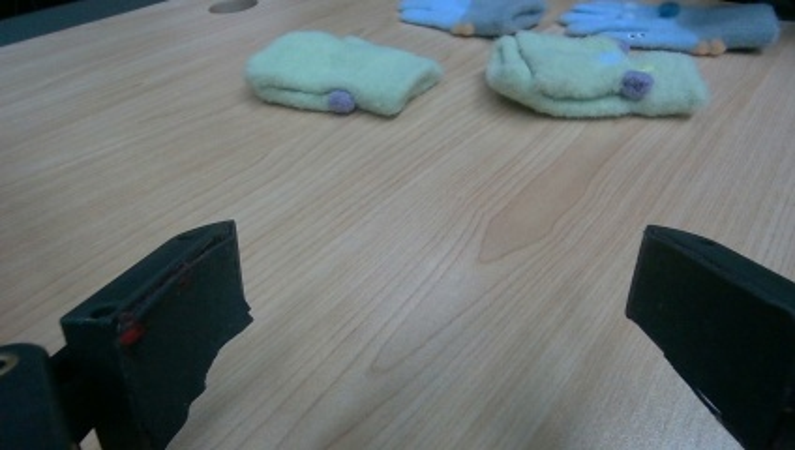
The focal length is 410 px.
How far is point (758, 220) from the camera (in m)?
0.168
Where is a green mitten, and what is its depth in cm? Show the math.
Pixel: (319, 70)
Edge pixels: (249, 62), (429, 86)
Apparent span = √((429 − 249)² + (86 − 62)²) = 182 px
Real span ≈ 11.3 cm
Distance from the camera = focal length × real span / apparent span = 410 × 11.3 / 182 = 25.5 cm
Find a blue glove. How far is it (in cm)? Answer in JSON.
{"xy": [484, 21], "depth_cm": 30.4}
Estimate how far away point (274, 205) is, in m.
0.190
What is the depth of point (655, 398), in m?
0.120
